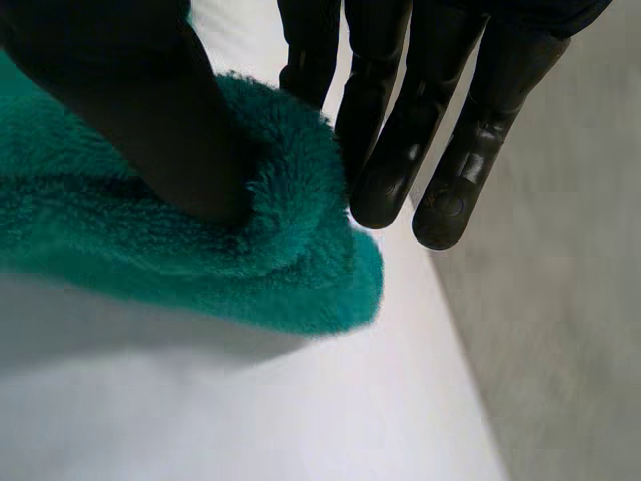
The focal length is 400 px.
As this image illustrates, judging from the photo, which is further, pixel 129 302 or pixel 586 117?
pixel 586 117

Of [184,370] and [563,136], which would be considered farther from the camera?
[563,136]

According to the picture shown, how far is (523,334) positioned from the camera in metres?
0.568

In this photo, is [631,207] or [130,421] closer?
[130,421]

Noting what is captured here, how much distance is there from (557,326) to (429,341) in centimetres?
19.4

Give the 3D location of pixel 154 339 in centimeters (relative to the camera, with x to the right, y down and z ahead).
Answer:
(-8.4, 5.3, 20.4)

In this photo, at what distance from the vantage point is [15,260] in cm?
16.0

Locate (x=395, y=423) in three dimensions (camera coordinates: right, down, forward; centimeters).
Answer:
(7.3, 17.3, 36.6)

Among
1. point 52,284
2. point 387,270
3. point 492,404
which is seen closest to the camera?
point 52,284

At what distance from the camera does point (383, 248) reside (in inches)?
19.10

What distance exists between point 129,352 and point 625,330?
58.2cm

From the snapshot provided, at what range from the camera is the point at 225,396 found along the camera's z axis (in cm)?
22.6

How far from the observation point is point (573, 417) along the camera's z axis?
53.2 cm

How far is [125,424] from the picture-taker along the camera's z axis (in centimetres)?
17.9

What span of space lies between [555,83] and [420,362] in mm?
432

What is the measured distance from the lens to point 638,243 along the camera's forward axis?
49.7cm

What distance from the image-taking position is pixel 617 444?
50.5 cm

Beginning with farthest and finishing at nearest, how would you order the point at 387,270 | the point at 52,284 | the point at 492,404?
the point at 492,404, the point at 387,270, the point at 52,284

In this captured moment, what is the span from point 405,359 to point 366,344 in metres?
0.082

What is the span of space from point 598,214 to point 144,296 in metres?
0.567

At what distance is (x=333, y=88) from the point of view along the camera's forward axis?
535 millimetres

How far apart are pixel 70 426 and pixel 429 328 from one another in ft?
1.458

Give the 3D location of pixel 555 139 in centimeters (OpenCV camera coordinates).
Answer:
(33.5, -13.7, 55.1)
